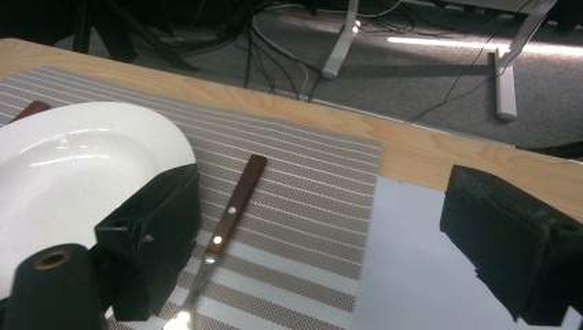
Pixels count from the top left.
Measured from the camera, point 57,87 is 0.35 meters away.
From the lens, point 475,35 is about 1.57 meters away.
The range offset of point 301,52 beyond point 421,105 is 0.23 meters.
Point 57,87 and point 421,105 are 1.24 meters apart.
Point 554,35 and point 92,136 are 2.14 meters apart.
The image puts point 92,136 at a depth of 0.27 meters.
